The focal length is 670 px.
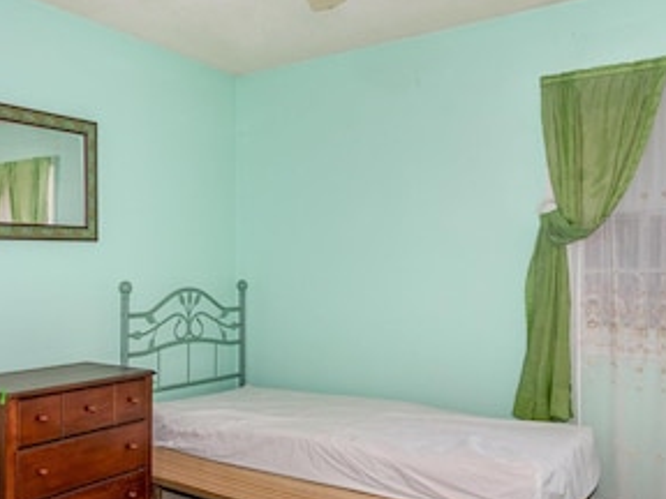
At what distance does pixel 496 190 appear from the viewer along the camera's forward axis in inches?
152

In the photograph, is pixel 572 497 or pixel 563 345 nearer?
pixel 572 497

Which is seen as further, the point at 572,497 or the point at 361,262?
the point at 361,262

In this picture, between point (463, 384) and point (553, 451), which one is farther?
point (463, 384)

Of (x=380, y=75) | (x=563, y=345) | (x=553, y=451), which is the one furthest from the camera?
(x=380, y=75)

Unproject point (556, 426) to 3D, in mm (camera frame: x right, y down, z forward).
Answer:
(1020, 843, 3370)

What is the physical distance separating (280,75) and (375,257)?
144cm

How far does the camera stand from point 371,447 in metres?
2.93

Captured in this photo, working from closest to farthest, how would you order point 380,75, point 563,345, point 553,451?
1. point 553,451
2. point 563,345
3. point 380,75

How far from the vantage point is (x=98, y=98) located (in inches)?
143

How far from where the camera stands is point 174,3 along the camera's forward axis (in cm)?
340

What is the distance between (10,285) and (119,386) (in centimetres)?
78

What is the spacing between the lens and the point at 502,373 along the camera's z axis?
3.81 meters

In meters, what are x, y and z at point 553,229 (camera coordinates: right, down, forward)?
(1.08, -0.09, 3.63)

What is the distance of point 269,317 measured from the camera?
459cm

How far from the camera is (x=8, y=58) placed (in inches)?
122

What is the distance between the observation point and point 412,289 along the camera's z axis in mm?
4085

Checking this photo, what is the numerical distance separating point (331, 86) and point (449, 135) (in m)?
0.87

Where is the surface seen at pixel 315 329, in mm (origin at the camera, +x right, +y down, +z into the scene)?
(-142, 526, 4396)

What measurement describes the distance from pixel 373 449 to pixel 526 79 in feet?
7.04

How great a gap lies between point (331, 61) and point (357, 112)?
40 cm

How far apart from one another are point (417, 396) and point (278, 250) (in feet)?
4.32

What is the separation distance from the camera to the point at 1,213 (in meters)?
3.03
